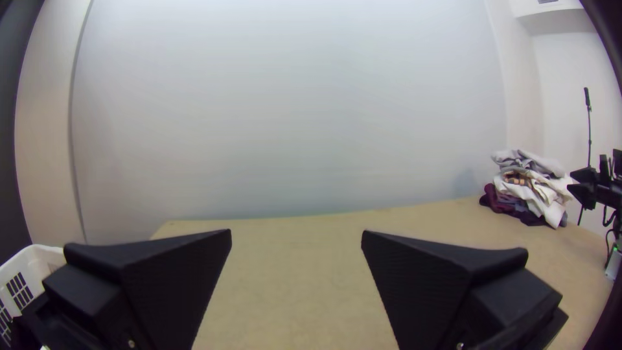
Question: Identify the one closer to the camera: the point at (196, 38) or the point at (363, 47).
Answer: point at (196, 38)

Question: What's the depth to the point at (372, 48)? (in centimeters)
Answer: 54.6

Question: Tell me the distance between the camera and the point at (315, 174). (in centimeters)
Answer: 60.0

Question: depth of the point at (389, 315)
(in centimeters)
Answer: 7.6

